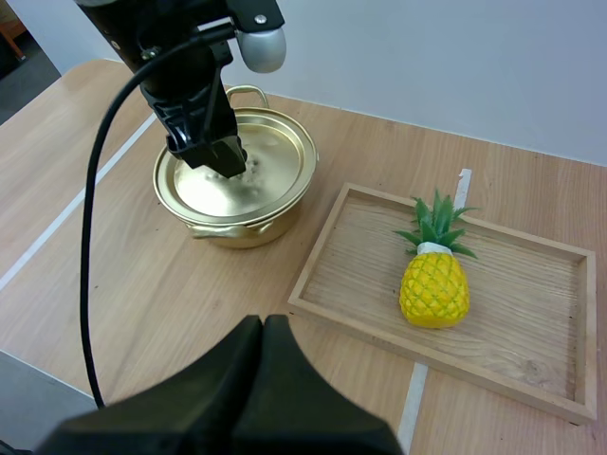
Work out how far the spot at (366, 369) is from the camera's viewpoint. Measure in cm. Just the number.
33.0
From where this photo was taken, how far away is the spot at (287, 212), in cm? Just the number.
36.7
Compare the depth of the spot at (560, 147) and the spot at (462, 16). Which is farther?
spot at (560, 147)
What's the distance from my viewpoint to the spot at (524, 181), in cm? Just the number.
43.6
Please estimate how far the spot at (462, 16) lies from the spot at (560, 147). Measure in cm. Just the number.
20.5
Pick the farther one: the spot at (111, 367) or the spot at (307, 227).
spot at (307, 227)
